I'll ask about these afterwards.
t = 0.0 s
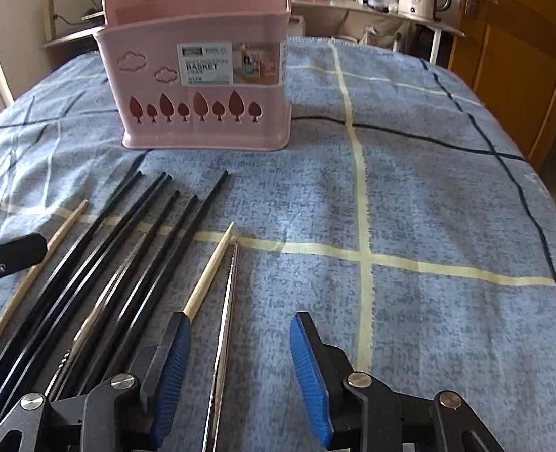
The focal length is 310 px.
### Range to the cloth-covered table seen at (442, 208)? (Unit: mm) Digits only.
200

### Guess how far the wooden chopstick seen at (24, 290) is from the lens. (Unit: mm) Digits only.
142

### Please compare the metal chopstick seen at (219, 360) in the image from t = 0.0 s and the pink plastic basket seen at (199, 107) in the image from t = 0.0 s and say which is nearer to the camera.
metal chopstick

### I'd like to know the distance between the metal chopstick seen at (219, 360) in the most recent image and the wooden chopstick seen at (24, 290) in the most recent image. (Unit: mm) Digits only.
132

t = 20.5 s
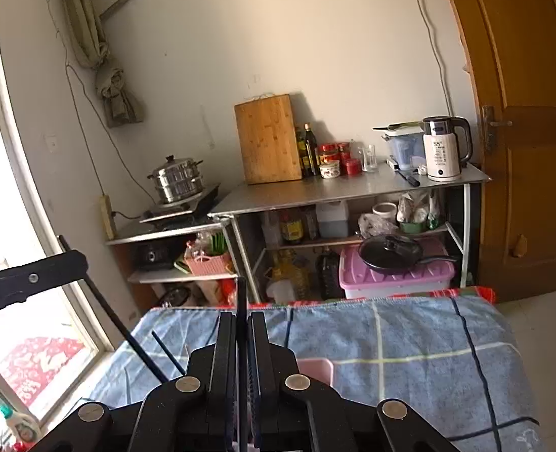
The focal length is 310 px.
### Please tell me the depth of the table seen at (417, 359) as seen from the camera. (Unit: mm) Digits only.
432

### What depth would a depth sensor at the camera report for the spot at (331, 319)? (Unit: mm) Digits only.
574

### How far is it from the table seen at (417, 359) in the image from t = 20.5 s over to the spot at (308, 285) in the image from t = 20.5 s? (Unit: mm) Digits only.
1363

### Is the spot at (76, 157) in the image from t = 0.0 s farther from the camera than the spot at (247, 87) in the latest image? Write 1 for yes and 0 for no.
0

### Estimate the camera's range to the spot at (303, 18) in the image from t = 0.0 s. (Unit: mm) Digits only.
1291

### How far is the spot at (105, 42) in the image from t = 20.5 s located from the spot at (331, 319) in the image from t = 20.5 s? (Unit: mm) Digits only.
1858

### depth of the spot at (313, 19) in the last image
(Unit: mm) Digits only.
1333

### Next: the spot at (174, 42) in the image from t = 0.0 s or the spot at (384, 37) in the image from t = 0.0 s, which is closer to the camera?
spot at (174, 42) in the image from t = 0.0 s

